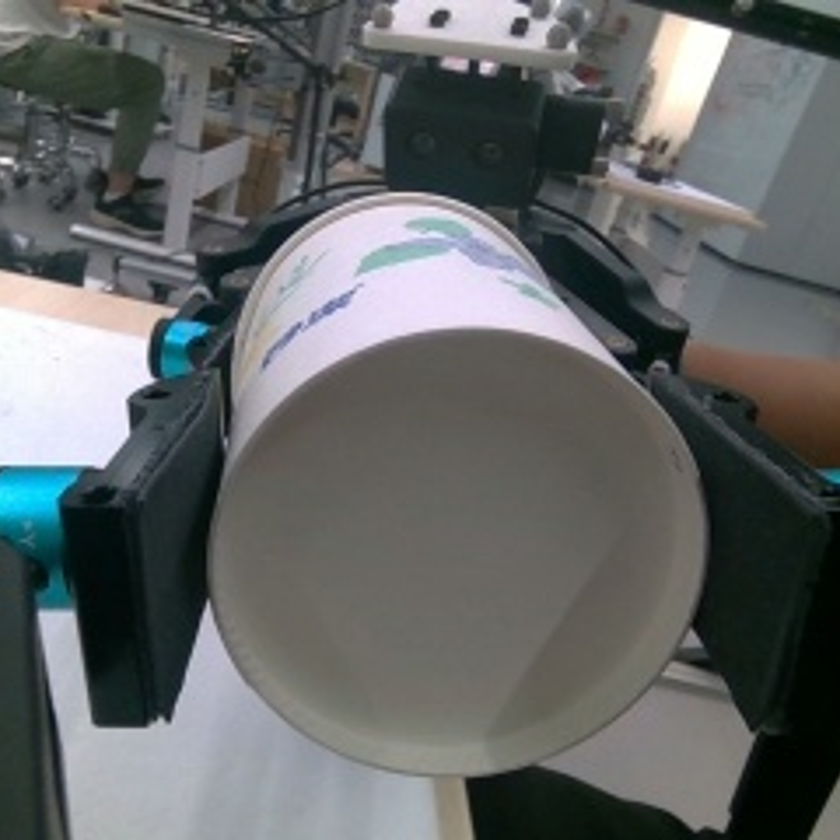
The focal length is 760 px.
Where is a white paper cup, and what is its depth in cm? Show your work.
Pixel: (460, 533)
Edges: (236, 661), (602, 351)
Apparent size = √((602 - 236)² + (661 - 351)²) = 480 px
Actual size ≈ 5.2 cm
Depth = focal length · actual size / apparent size = 760 · 5.2 / 480 = 8.2 cm
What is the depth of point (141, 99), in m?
2.802
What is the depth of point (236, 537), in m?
0.082
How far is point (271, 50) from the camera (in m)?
1.463
